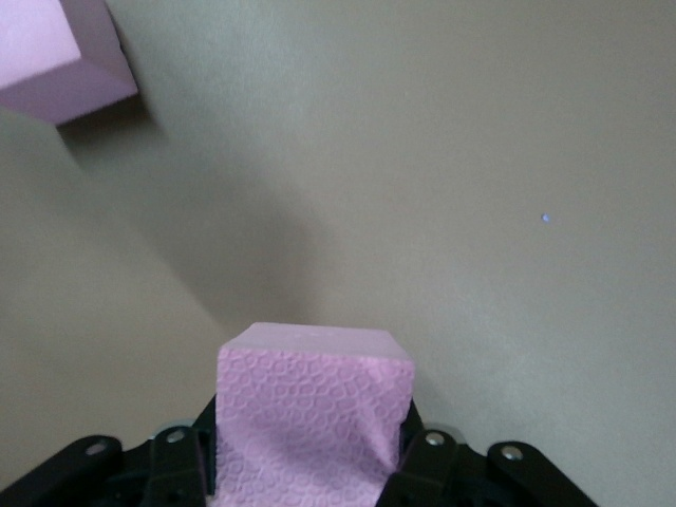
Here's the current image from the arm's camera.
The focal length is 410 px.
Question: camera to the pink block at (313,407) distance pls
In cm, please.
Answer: 11.7 cm from the camera.

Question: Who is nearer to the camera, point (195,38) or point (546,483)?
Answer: The closer one is point (546,483).

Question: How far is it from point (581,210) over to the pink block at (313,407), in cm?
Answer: Approximately 23.7 cm.

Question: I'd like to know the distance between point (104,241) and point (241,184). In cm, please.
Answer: Close to 10.0 cm.

